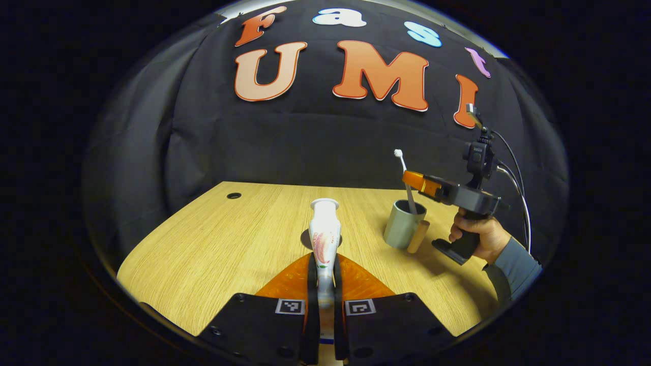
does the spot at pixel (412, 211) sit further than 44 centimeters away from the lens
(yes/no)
no
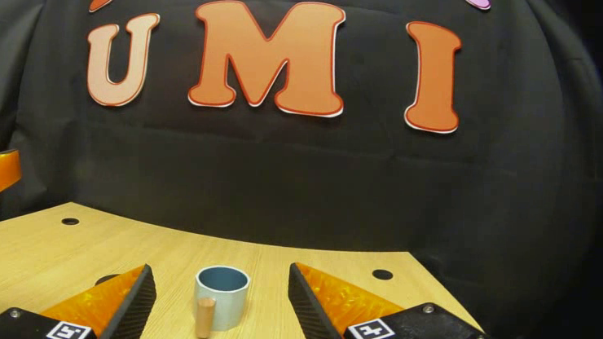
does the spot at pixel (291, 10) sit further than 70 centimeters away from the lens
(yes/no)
no
